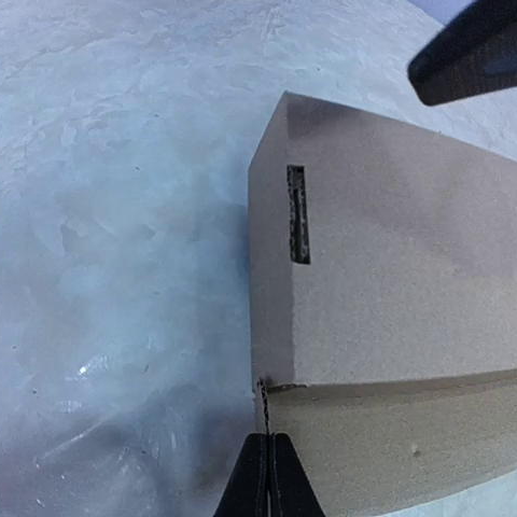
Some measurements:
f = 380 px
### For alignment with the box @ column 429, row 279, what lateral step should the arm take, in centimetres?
Best guess: 4.9 centimetres right.

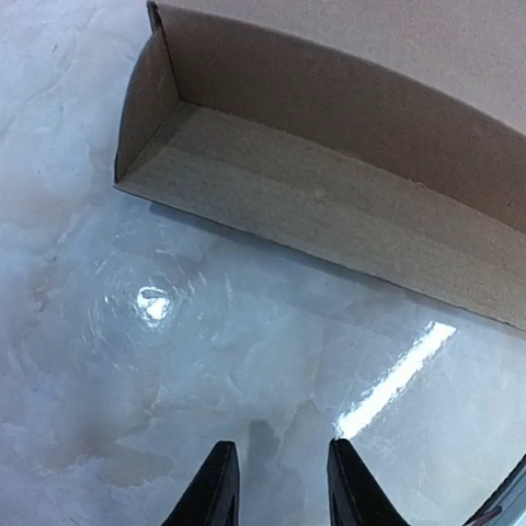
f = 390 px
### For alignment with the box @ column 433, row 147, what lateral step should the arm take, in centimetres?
Best guess: 4.7 centimetres right.

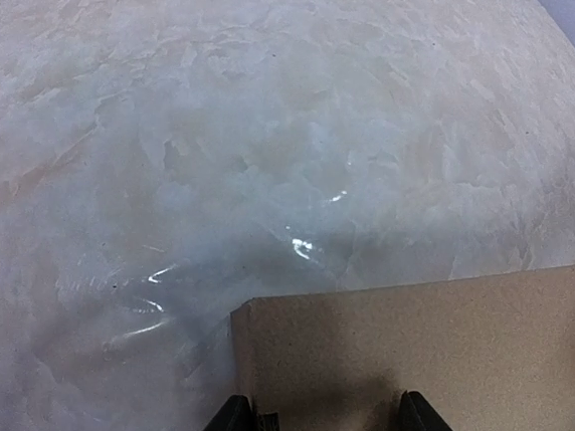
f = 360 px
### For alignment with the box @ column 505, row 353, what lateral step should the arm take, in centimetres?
Best guess: 6.7 centimetres right.

